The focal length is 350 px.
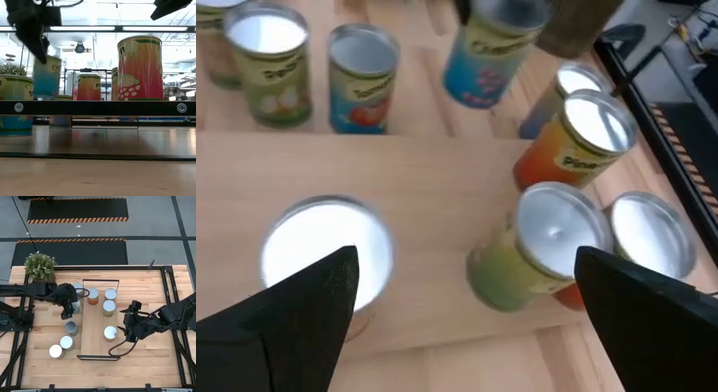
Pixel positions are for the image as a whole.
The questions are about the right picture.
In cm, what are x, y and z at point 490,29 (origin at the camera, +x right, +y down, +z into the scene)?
(2.7, -13.5, 28.9)

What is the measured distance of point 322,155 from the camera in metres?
0.319

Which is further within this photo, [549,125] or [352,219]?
[549,125]

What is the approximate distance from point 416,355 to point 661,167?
42.5 cm

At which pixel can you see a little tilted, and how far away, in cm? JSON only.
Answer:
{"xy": [491, 55], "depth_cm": 30.5}

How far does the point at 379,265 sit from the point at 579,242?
12.9 centimetres

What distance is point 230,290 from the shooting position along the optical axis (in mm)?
244

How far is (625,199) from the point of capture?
260 mm

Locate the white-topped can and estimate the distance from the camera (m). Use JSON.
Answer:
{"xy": [306, 237], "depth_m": 0.183}

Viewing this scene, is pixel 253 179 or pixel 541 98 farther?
pixel 541 98

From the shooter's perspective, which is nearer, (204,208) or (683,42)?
(204,208)

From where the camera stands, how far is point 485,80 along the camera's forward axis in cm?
32.8

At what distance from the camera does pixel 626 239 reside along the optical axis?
241mm

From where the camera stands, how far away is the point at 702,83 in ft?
7.457

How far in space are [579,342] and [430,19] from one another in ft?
1.561

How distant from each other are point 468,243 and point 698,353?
255 mm

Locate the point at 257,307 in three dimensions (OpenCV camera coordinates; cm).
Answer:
(-3.8, 2.1, 6.4)

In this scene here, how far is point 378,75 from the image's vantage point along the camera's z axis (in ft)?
1.033

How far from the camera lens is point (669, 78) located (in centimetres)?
225.3
